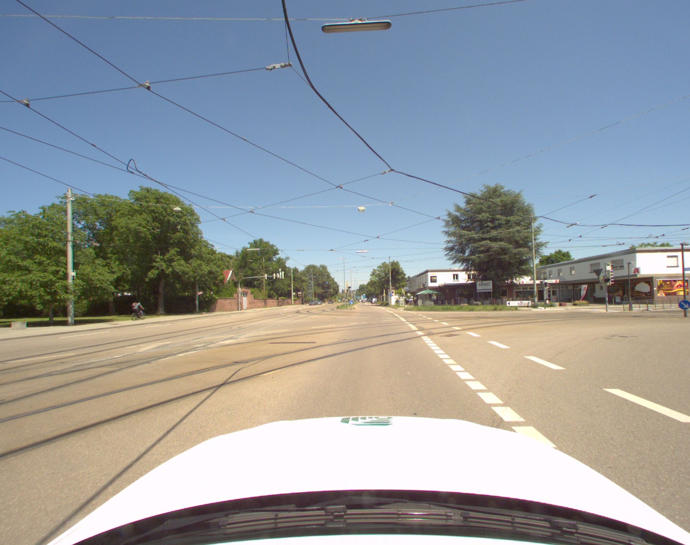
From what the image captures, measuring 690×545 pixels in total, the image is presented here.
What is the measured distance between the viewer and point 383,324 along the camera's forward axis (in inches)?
741

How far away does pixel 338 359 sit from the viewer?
8125 millimetres

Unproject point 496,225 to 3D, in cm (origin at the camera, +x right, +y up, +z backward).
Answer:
(2202, 668, -4549)

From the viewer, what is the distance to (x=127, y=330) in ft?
66.3

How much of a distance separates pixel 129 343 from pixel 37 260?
17.0 metres

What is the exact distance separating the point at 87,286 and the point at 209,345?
2104cm

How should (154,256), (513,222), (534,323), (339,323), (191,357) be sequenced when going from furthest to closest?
(513,222), (154,256), (339,323), (534,323), (191,357)

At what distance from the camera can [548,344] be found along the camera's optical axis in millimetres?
9590

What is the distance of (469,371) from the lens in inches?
252

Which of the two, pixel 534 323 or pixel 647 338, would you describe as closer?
pixel 647 338

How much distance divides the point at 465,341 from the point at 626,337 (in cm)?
586

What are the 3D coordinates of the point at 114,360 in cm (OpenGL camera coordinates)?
(-633, -243, -906)

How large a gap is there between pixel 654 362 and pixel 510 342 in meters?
3.91

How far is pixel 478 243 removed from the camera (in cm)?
4344

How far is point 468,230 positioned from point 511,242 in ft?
22.6

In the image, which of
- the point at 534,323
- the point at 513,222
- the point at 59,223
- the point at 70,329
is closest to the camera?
the point at 534,323

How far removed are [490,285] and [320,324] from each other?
3479 cm

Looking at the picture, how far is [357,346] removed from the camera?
10.2 meters

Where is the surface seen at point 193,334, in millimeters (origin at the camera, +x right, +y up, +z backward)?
(-7379, -3056, -15959)

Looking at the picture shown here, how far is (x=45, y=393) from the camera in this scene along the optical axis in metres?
5.79

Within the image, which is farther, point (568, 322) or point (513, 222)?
point (513, 222)

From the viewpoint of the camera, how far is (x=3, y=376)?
742 cm

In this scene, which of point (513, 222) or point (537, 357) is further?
point (513, 222)
